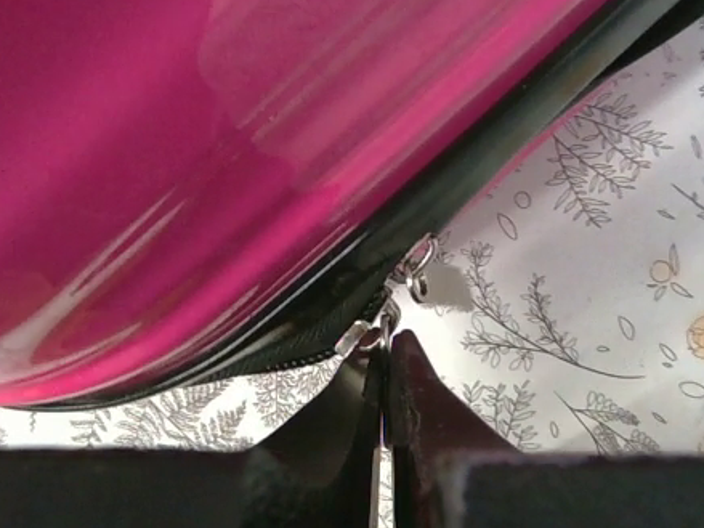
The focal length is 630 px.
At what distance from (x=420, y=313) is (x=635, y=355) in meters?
0.079

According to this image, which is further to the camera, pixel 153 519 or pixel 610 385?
pixel 610 385

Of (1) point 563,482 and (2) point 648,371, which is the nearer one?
(1) point 563,482

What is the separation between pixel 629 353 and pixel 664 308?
2.0cm

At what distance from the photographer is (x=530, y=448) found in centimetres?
22.3

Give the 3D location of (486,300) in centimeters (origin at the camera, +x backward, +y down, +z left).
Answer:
(-23.1, 1.4, -5.0)

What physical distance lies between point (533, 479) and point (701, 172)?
22.0 centimetres

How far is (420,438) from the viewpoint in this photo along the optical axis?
83 millimetres

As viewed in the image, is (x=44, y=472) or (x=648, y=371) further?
(x=648, y=371)

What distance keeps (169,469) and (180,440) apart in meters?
0.238

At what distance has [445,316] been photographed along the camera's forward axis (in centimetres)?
23.5

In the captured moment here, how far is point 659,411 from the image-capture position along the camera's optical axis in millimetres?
213

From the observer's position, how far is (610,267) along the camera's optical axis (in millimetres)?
221

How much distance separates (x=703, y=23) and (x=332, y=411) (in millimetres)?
211

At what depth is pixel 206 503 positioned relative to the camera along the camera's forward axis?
1.31 inches

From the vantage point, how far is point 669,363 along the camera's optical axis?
21.3 cm

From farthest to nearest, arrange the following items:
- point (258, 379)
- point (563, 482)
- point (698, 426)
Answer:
point (258, 379) → point (698, 426) → point (563, 482)

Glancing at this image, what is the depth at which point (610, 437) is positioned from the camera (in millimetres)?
217

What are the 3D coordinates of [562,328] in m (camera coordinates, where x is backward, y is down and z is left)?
(-0.224, 0.023, -0.076)

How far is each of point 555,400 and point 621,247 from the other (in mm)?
60

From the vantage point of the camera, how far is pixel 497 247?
23.2 cm

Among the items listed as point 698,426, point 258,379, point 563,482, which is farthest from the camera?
point 258,379

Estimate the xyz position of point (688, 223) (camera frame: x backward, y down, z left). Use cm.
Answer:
(-21.5, -1.4, -12.0)
